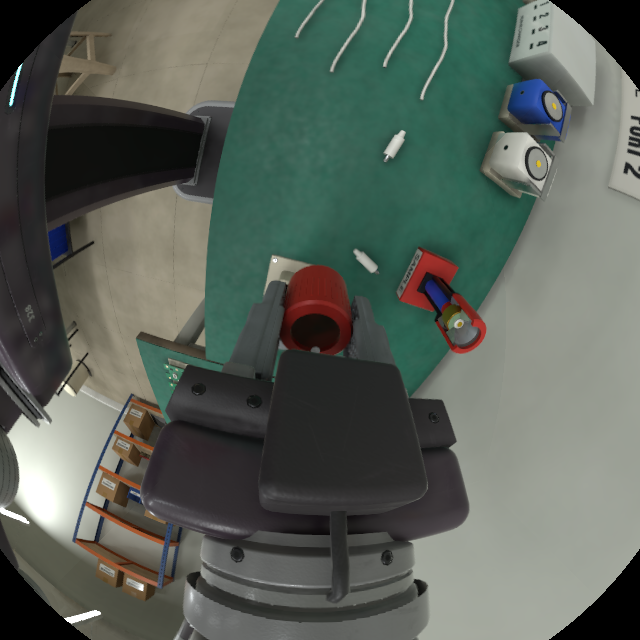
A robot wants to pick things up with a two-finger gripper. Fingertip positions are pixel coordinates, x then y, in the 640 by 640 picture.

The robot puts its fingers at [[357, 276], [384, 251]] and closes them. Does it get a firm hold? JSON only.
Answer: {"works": true}

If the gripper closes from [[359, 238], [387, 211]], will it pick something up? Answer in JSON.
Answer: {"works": false, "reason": "misses"}

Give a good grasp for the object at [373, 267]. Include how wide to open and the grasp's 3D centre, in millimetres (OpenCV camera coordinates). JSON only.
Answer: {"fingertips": [[357, 269], [376, 252]], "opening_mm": 34, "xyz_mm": [60, -76, 295]}

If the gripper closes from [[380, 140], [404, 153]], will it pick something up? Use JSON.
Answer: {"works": true}

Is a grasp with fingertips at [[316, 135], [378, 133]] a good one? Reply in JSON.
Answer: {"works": false, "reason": "misses"}

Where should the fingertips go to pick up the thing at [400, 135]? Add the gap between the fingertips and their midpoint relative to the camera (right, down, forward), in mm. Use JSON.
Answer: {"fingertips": [[380, 137], [405, 154]], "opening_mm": 34, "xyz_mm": [83, -196, 208]}

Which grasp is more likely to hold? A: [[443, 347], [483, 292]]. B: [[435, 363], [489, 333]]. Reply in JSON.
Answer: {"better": "A", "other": "misses"}

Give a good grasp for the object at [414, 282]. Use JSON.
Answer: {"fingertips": [[435, 335], [477, 303]]}

